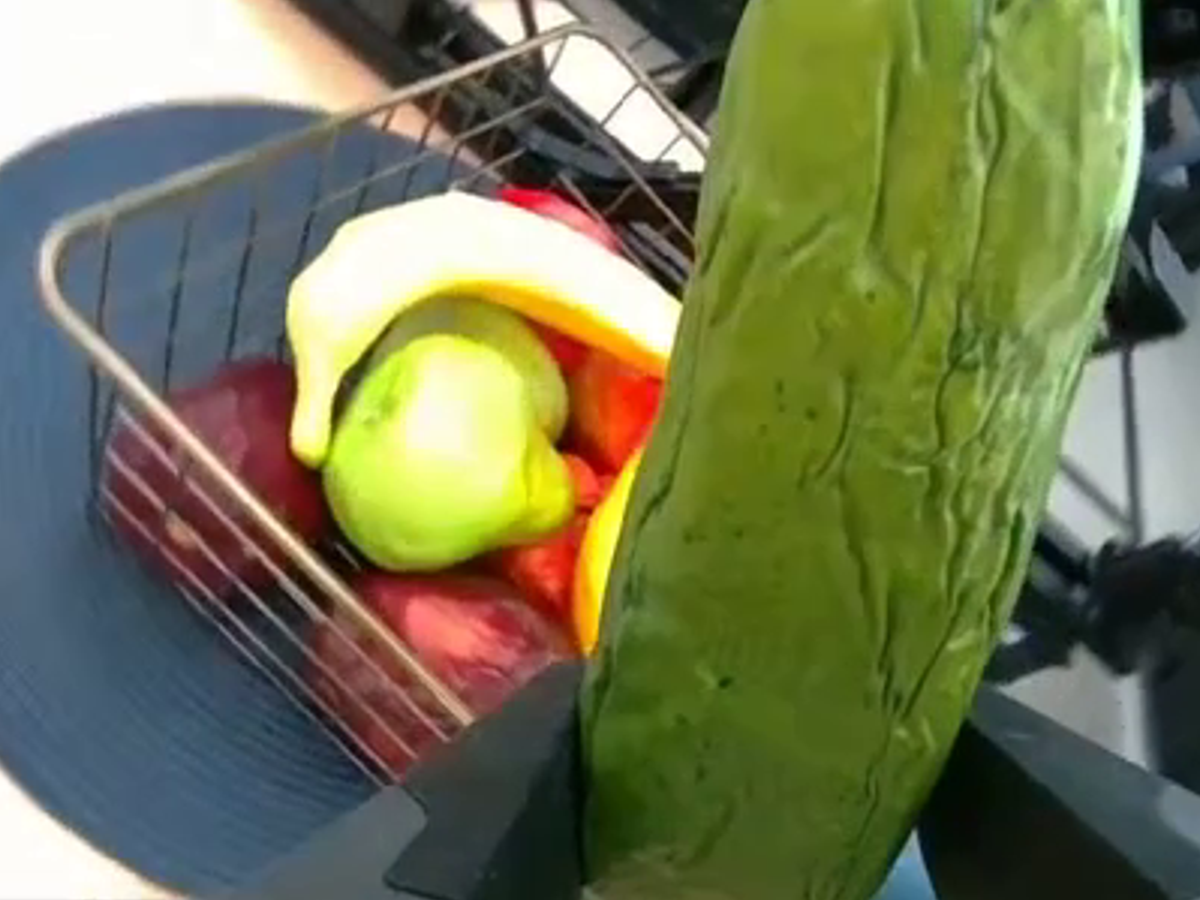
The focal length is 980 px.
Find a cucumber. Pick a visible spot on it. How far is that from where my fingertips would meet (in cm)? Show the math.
Where the fingertips would meet: pixel (745, 711), depth ~ 11.0 cm
Cucumber: pixel (873, 443), depth ~ 7.5 cm
Forward = object depth - fingertip depth = 7.5 - 11.0 = -3.5 cm
Right of the fingertips ~ 0.7 cm
Down from the fingertips ~ -2.7 cm
Straight-line distance = sqrt(forward**2 + right**2 + down**2) = sqrt((-3.5)**2 + 0.7**2 + (-2.7)**2) = 4.5 cm
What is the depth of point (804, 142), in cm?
6.9
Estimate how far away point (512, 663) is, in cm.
31.0
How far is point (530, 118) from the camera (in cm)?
52.5
